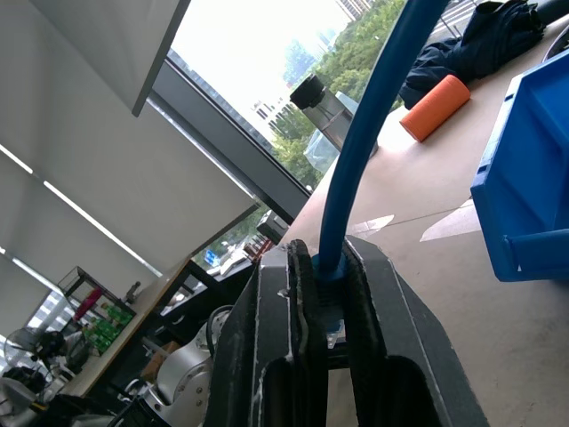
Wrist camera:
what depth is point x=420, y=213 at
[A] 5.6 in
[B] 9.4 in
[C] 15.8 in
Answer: [C]
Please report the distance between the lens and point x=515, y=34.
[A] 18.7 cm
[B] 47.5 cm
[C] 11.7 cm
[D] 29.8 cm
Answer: [B]
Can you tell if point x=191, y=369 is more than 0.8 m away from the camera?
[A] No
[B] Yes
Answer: [A]
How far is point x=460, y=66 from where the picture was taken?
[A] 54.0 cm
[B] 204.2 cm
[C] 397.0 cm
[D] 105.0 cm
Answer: [A]
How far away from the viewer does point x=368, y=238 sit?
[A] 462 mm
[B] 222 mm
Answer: [A]
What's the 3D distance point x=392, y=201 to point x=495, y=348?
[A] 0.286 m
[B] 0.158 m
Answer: [A]
